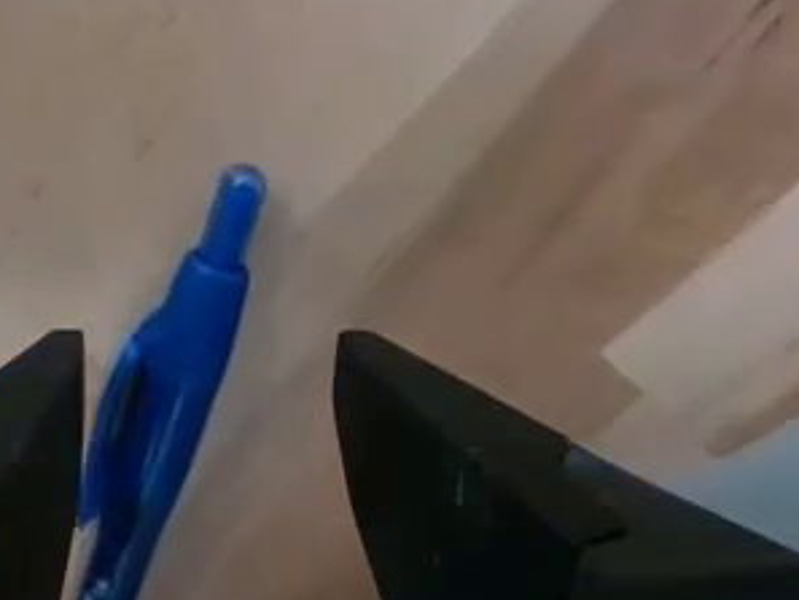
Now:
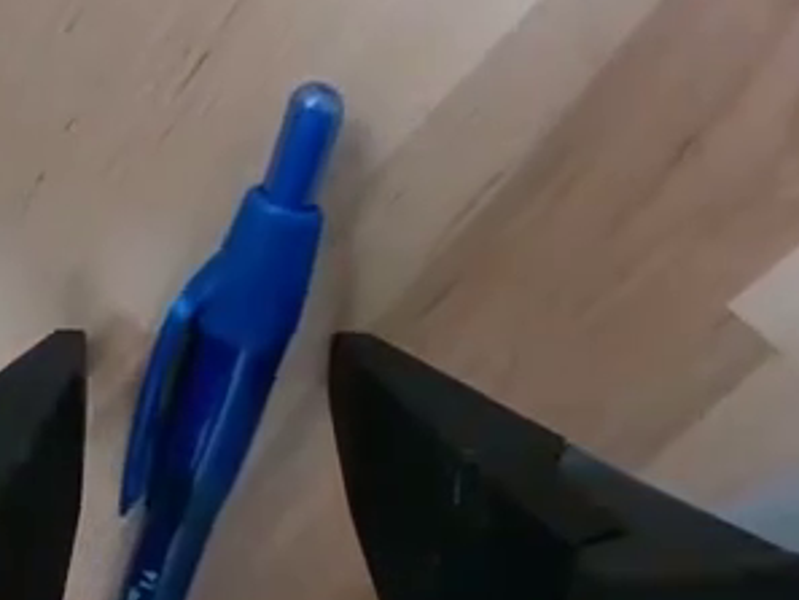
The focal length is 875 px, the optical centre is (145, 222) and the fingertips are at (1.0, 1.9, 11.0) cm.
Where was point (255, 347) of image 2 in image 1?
[192, 386]
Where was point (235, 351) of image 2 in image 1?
[176, 388]
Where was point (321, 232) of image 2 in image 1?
[248, 288]
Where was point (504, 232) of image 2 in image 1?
[409, 287]
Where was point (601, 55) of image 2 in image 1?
[482, 143]
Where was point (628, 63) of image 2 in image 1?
[504, 149]
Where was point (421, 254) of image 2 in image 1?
[335, 306]
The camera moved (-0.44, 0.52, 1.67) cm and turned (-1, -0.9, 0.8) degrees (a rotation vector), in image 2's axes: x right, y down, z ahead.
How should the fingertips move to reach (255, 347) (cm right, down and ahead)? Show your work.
Match in image 1: (192, 386)
Lens distortion: small
With the camera's turn undone = (192, 386) rotated by (1, 0.9, -0.8) degrees = (208, 370)
Disparity in x = 208 - 255 = -47 px
Pixels from centre = 208 - 145 = 63 px
Depth = (focal length · move right - pixels from centre · move ahead) / disparity = (875 · (-0.44) - 63 · 1.67) / (-47) = (-385 - 105.21) / (-47) = -490.21 / (-47) = 10.4 cm
Right of the camera = (x - centre x) · depth / focal length = (255 - 145) · 10.4 / 875 = 1.3 cm
Down from the camera = (y - centre y) · depth / focal length = (347 - 222) · 10.4 / 875 = 1.5 cm
Offset = (right, down, depth) - fingertips = (1.3, 1.5, 10.4) - (1.0, 1.9, 11.0) = (0.3, -0.4, -0.6) cm
Between the fingers? yes
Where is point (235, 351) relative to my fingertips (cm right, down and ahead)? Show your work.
Match in image 1: (176, 388)
Lens distortion: small
With the camera's turn undone = (176, 388) rotated by (1, 0.9, -0.8) degrees = (192, 372)
Disparity in x = 192 - 235 = -43 px
Pixels from centre = 192 - 145 = 47 px
Depth = (focal length · move right - pixels from centre · move ahead) / disparity = (875 · (-0.44) - 47 · 1.67) / (-43) = (-385 - 78.49) / (-43) = -463.49 / (-43) = 10.8 cm
Right of the camera = (x - centre x) · depth / focal length = (235 - 145) · 10.8 / 875 = 1.1 cm
Down from the camera = (y - centre y) · depth / focal length = (351 - 222) · 10.8 / 875 = 1.6 cm
Offset = (right, down, depth) - fingertips = (1.1, 1.6, 10.8) - (1.0, 1.9, 11.0) = (0.1, -0.3, -0.2) cm
Between the fingers? yes
